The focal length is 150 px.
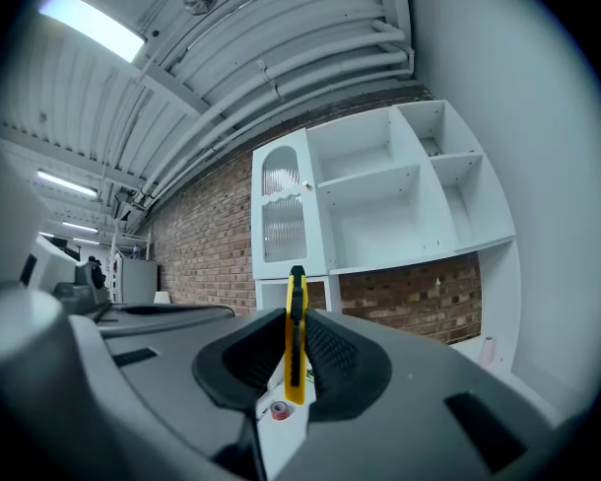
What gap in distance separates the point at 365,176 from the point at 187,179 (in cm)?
218.1

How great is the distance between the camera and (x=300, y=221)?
0.532 metres

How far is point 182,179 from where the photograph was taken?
5.382ft

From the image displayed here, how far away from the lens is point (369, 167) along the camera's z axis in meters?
0.701

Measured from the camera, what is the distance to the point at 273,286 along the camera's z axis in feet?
2.098

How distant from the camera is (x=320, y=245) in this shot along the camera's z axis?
1.578ft

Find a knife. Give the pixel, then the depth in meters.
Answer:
[296,326], 0.112 meters

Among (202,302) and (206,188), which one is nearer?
(202,302)

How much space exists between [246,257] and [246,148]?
102.5 centimetres

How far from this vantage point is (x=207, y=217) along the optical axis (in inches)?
50.27

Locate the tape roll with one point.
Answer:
(280, 411)

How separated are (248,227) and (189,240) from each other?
0.861m

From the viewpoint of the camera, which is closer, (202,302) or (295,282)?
(295,282)

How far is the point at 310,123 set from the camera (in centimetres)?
98.2

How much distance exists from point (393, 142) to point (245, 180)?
41.78 inches

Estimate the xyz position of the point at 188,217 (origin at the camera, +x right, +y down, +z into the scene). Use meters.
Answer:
(-1.265, -0.259, 1.439)

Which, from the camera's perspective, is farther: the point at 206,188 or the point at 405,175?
the point at 206,188

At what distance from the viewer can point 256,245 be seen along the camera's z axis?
58.4 centimetres

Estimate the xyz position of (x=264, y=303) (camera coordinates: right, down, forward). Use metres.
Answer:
(-0.143, 0.251, 0.563)
